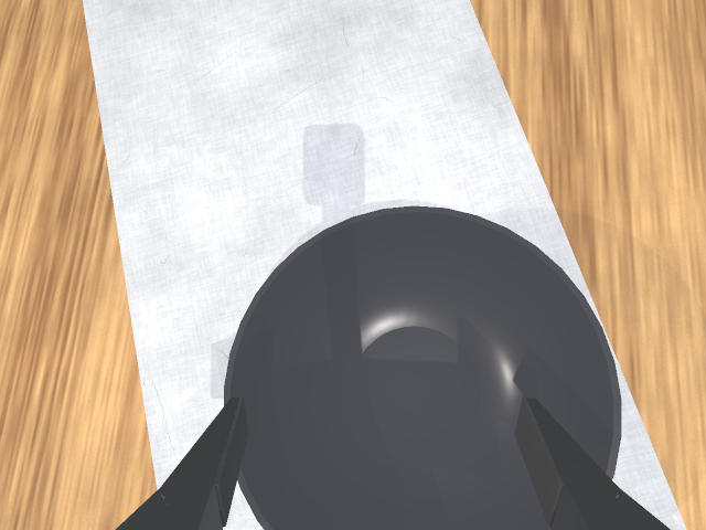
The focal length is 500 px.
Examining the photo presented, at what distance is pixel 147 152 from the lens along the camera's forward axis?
318 millimetres

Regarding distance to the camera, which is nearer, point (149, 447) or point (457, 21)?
point (149, 447)

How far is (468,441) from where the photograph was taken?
0.248 metres

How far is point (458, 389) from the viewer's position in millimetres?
255

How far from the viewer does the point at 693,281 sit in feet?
0.840

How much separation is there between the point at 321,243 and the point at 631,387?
171 millimetres

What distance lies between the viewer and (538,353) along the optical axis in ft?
0.777

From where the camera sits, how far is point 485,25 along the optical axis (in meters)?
0.308

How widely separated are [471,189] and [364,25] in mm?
131

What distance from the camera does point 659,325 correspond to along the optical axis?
25.3cm

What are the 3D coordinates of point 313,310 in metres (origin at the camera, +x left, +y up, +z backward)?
(0.020, -0.023, -0.255)

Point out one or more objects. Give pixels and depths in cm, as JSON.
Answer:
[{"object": "bowl", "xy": [414, 375], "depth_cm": 26.0}]

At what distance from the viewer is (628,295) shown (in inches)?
10.19

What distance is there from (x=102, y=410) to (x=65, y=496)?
48mm

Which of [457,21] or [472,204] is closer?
[472,204]

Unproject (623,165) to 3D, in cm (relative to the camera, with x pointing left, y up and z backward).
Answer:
(-15.1, 5.6, -27.5)

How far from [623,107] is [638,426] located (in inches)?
6.90
